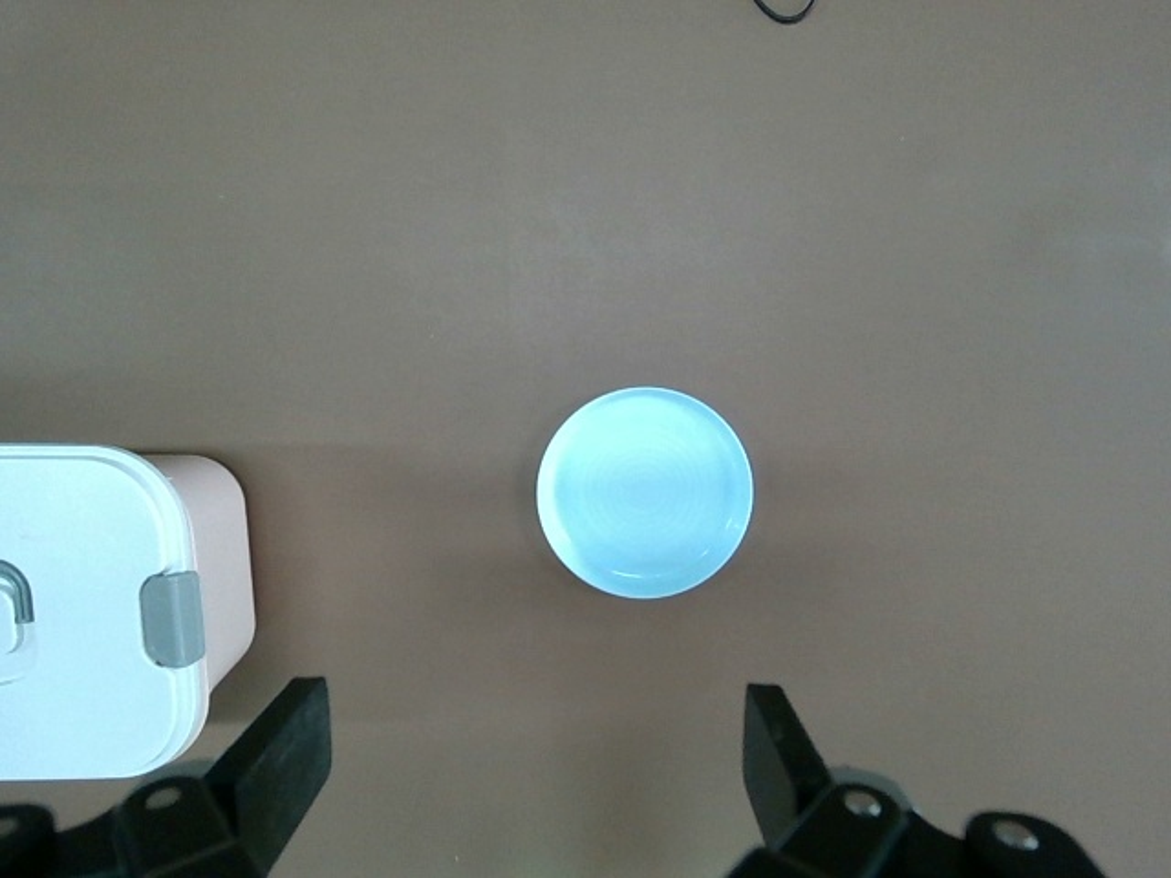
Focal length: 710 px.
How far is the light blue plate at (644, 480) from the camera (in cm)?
61.0
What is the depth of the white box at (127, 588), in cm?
50.6
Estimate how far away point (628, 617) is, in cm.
63.8
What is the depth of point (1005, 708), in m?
0.64
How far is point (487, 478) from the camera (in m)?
0.63
